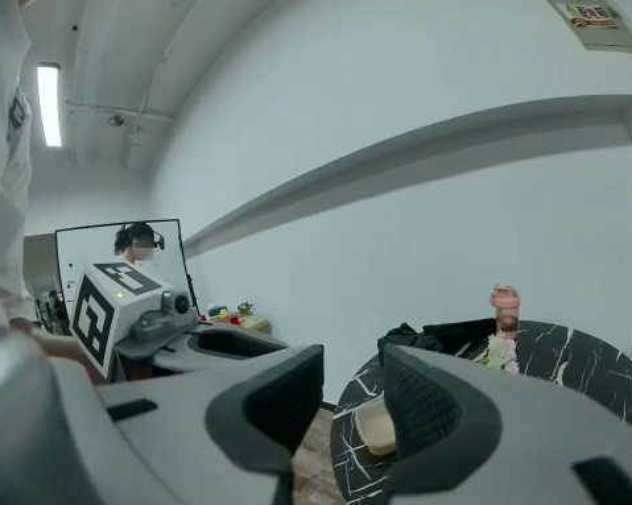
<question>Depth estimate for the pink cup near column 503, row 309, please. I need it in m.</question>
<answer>0.442 m</answer>
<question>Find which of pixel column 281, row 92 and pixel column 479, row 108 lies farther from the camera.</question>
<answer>pixel column 281, row 92</answer>
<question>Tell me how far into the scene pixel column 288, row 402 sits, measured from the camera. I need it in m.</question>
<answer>0.070 m</answer>
